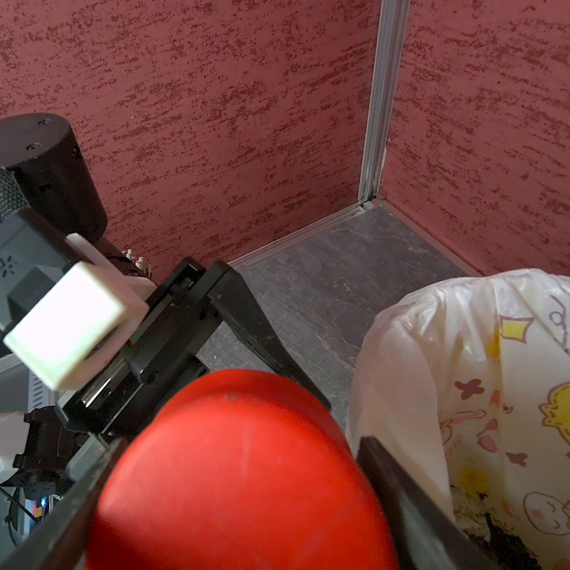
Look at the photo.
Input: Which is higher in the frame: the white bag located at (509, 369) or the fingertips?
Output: the white bag located at (509, 369)
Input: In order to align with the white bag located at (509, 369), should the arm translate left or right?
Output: right
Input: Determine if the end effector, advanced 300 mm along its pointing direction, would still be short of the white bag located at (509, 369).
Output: no
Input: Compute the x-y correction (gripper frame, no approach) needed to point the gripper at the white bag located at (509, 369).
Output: right by 211 mm; down by 84 mm
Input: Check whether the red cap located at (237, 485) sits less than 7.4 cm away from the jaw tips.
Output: yes
